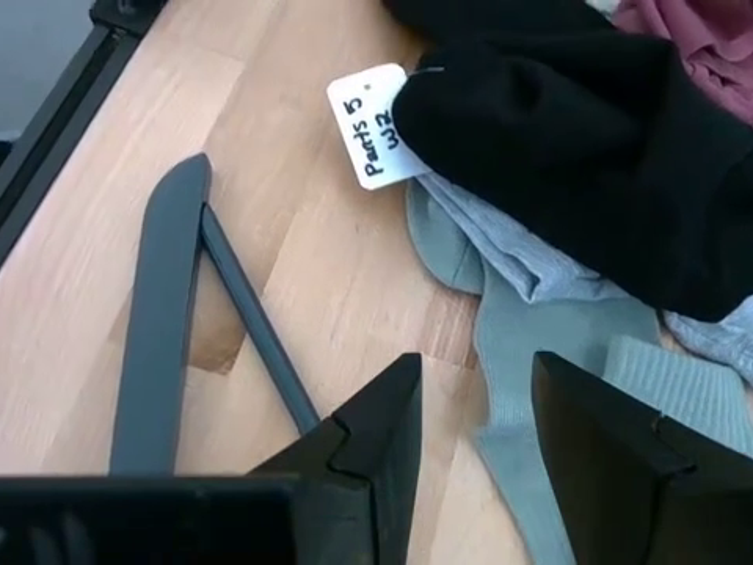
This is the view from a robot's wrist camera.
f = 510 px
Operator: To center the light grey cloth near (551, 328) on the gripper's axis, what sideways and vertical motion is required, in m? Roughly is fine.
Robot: right by 0.05 m, down by 0.04 m
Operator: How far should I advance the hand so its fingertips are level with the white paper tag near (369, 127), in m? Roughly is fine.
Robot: 0.13 m
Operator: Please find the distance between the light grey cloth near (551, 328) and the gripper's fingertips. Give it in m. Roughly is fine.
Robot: 0.12 m
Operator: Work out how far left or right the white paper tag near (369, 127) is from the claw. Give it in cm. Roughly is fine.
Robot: left by 3 cm
